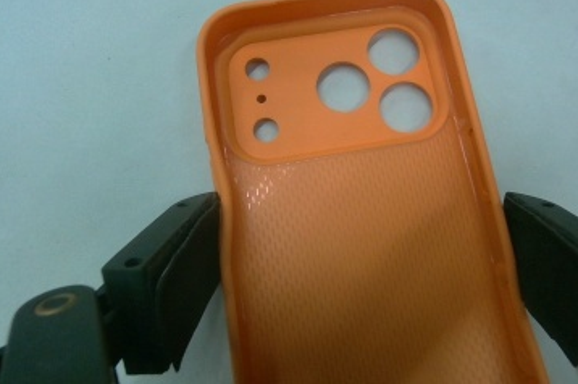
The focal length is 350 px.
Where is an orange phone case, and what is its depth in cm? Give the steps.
Position in the image: (370, 273)
Edge pixels: (222, 212), (493, 180)
Apparent size = √((493 - 222)² + (212 - 180)²) = 273 px
Physical size ≈ 6.7 cm
Distance from the camera = focal length · physical size / apparent size = 350 · 6.7 / 273 = 8.6 cm
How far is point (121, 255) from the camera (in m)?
0.062
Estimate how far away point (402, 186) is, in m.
0.092
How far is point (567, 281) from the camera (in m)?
0.067
